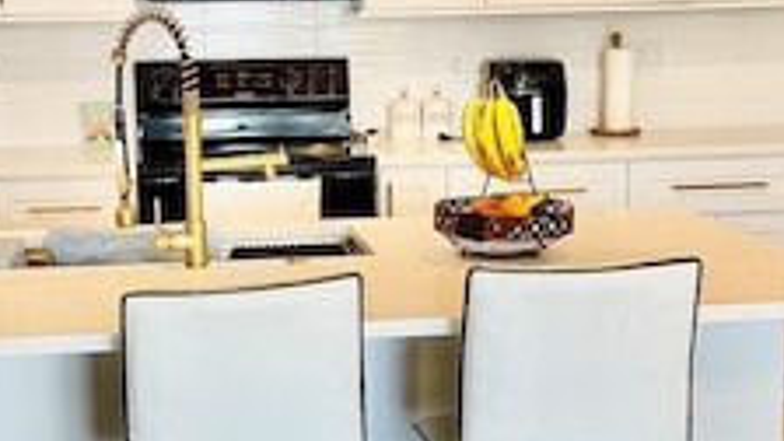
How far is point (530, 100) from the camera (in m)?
5.074
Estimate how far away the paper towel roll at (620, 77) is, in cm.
513.3
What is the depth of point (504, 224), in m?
2.879
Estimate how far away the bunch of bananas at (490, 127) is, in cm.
293.9
